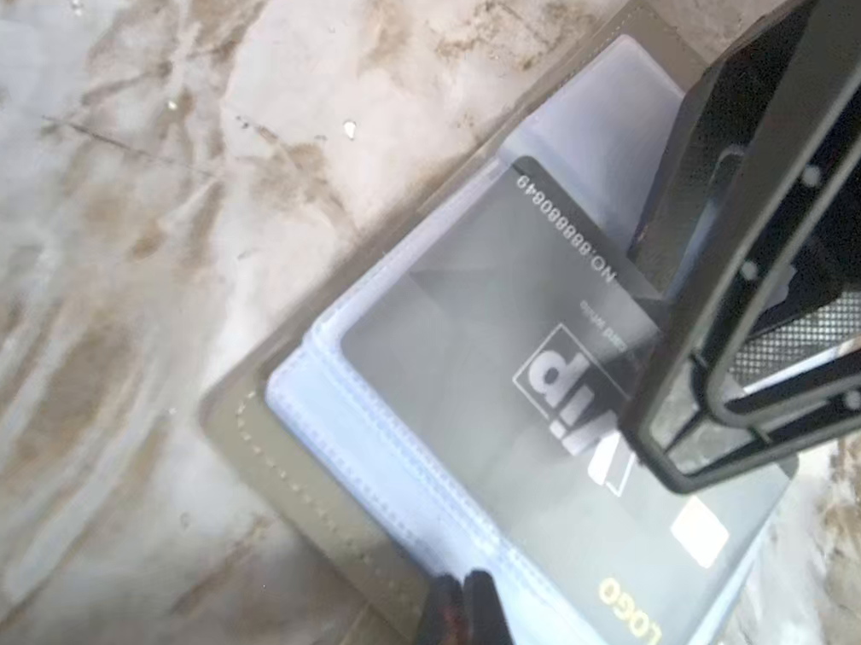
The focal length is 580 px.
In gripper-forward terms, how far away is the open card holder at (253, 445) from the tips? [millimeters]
14 millimetres
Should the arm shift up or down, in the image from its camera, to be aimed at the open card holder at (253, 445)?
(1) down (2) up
(2) up
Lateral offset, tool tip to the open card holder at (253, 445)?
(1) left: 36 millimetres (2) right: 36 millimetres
(1) left: 36 millimetres
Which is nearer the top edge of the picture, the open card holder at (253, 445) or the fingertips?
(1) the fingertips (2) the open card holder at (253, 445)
(2) the open card holder at (253, 445)
